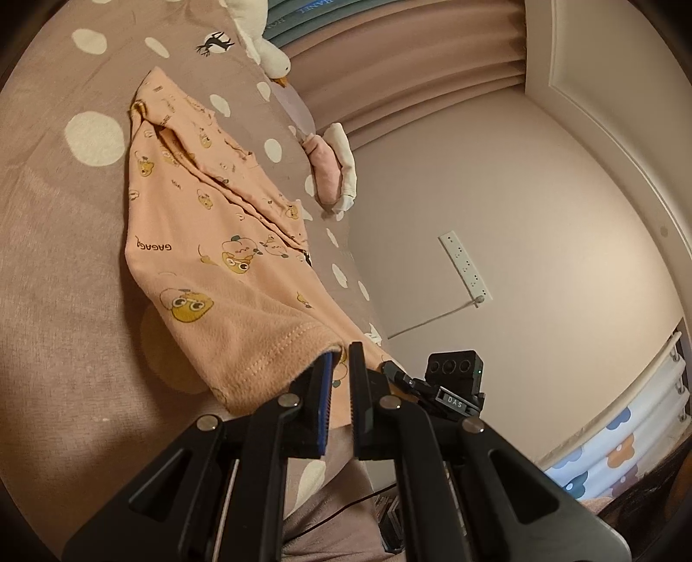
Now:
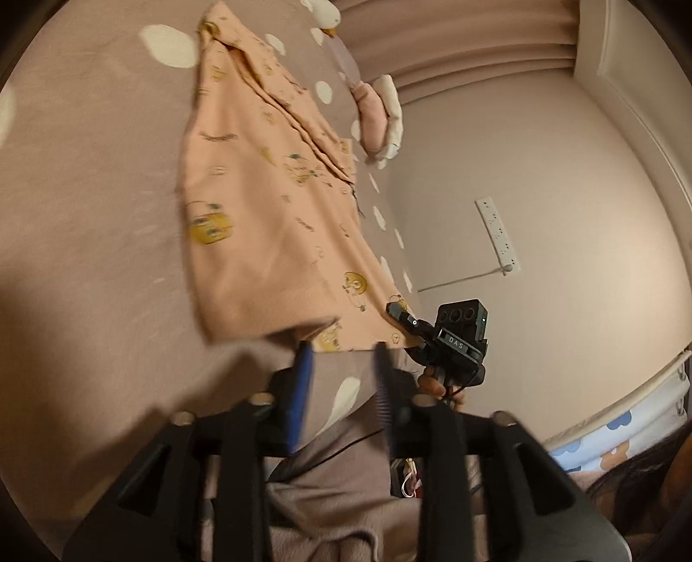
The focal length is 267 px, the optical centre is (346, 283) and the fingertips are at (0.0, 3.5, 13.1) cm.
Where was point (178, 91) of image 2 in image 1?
[103, 199]
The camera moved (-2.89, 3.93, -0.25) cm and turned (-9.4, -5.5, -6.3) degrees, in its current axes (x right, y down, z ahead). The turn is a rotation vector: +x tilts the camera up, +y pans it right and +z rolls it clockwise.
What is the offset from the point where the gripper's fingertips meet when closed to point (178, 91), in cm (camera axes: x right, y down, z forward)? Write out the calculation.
Match in image 1: (103, 199)
Lens distortion: too large to triangulate
Depth by eye ≈ 11.5 cm
Right of the camera ≈ -11.2 cm
Down from the camera ≈ -12.8 cm
From the fingertips = (right, down, depth) - fingertips = (-11.2, -12.8, 11.5) - (0.0, 3.5, 13.1) = (-11.2, -16.3, -1.6) cm
Is that point where the fingertips would close? no
